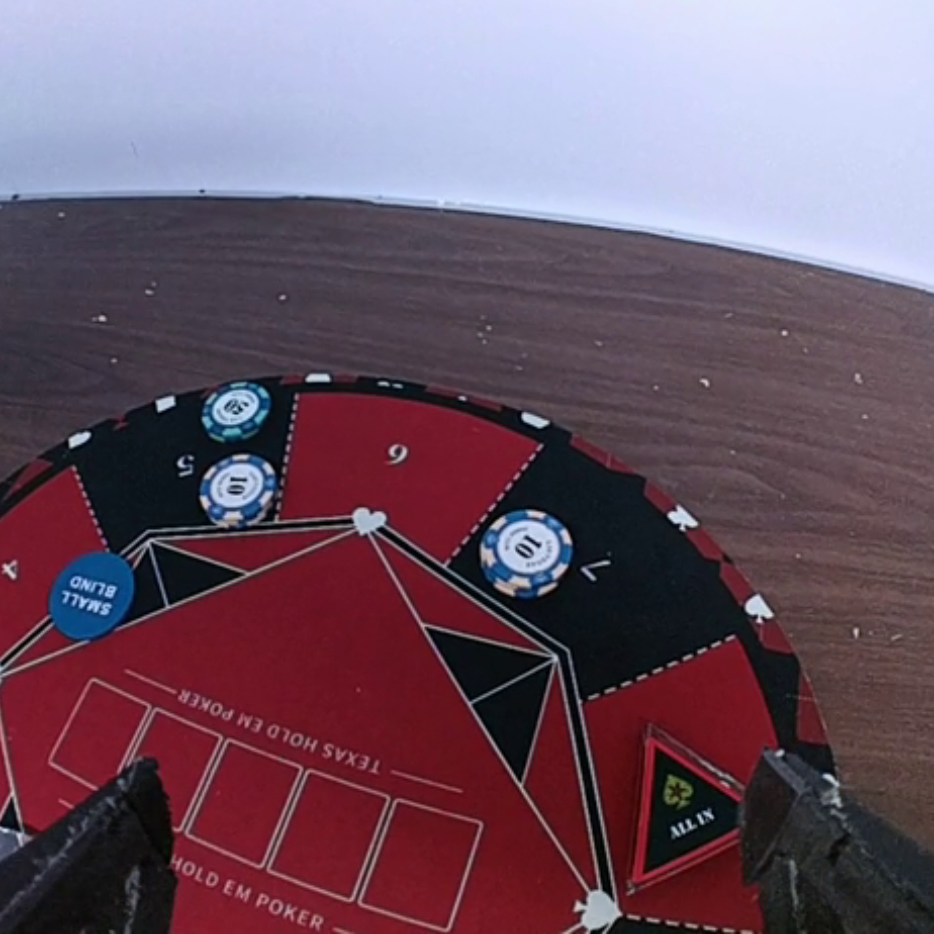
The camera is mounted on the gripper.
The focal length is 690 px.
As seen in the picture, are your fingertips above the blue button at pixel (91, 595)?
no
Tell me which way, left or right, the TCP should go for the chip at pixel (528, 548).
right
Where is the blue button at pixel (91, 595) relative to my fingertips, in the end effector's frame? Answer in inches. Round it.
7 inches left, then 4 inches down, then 7 inches forward
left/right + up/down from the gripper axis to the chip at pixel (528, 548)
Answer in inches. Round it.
1 inch right, then 3 inches down
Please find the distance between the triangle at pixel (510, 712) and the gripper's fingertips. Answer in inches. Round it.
7 inches
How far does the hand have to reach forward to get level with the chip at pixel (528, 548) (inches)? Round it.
8 inches
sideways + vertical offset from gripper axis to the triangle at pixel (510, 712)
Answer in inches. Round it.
1 inch right, then 5 inches down
